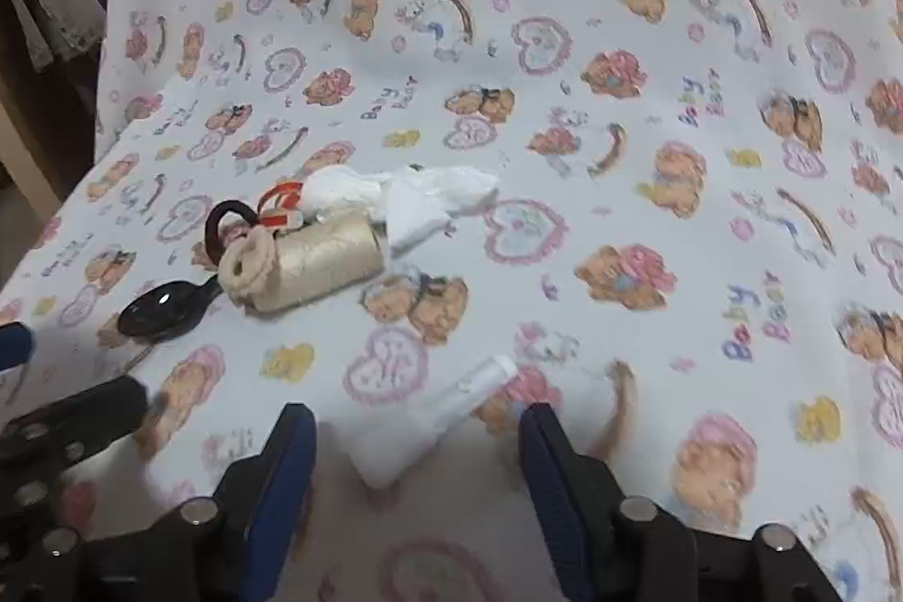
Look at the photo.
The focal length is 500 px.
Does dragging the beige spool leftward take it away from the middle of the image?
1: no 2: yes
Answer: 2
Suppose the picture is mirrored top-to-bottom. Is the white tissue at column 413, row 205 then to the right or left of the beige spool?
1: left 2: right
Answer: 2
